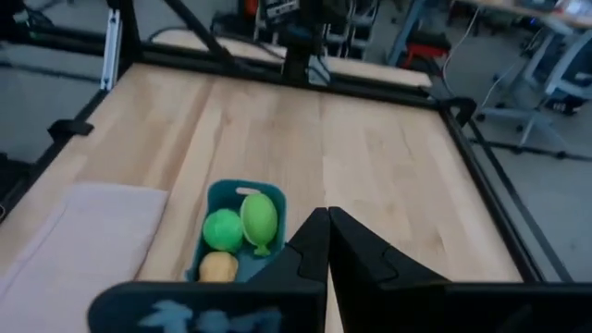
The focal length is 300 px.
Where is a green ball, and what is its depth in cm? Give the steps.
Location: (223, 225)
Opposite edges: (222, 209), (222, 251)
Span in the image = 251 - 209 = 42 px
Real span ≈ 4.9 cm
Depth = focal length × real span / span in the image = 300 × 4.9 / 42 = 35.0 cm
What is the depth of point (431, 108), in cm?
71.0
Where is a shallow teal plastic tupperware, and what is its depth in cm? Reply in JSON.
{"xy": [225, 198], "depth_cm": 39.8}
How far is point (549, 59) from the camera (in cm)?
184.0
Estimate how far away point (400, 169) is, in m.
0.553
